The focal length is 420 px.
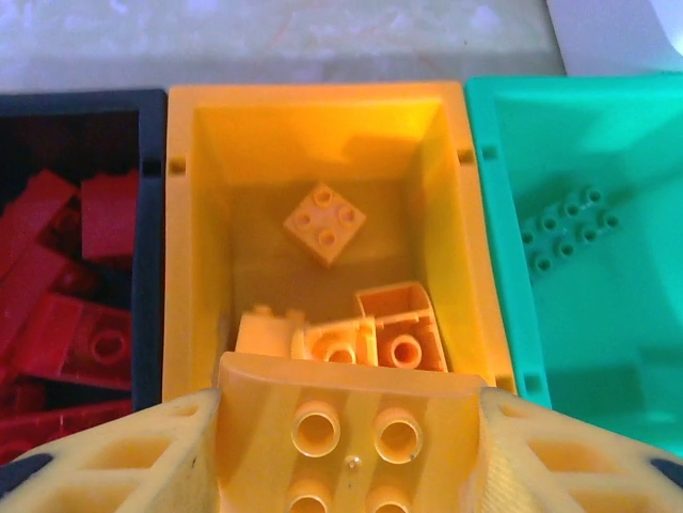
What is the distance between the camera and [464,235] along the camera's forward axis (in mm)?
162

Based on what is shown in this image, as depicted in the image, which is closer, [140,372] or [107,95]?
[140,372]

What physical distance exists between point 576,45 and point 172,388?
0.288 meters

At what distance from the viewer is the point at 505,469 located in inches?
2.49

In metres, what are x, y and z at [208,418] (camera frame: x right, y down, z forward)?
(-0.024, 0.029, 0.075)

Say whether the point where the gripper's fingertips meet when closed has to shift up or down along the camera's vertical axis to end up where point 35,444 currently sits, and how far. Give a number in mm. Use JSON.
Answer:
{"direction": "down", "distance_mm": 47}

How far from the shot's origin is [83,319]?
0.181 metres

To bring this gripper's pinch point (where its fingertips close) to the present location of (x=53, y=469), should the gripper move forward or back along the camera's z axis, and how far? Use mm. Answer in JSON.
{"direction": "back", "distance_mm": 35}

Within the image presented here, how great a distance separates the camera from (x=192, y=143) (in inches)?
6.30

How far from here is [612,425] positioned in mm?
223

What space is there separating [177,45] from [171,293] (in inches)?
7.26

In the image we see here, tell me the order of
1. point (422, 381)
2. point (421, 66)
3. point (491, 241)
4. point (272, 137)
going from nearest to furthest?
point (422, 381)
point (491, 241)
point (272, 137)
point (421, 66)

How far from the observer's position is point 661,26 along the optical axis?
0.193 metres

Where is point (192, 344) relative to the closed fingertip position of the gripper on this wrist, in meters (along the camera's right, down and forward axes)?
(-0.052, 0.001, 0.048)

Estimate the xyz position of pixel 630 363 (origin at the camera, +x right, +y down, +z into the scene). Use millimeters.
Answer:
(161, 60, 231)

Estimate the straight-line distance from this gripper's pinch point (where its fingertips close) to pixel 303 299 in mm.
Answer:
128

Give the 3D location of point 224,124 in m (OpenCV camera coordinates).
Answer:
(-0.049, -0.055, 0.176)

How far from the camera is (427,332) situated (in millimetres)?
186

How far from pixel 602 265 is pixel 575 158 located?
6.5 centimetres

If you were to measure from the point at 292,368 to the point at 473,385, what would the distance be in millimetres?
36

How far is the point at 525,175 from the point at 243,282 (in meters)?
0.165

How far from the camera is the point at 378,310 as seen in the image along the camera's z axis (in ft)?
0.662

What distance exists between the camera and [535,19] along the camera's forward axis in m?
0.280

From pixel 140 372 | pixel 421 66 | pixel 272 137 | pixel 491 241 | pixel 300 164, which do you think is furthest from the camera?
pixel 421 66

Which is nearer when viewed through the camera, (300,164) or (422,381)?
(422,381)

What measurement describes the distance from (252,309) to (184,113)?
10.1 centimetres

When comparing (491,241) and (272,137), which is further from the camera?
(272,137)
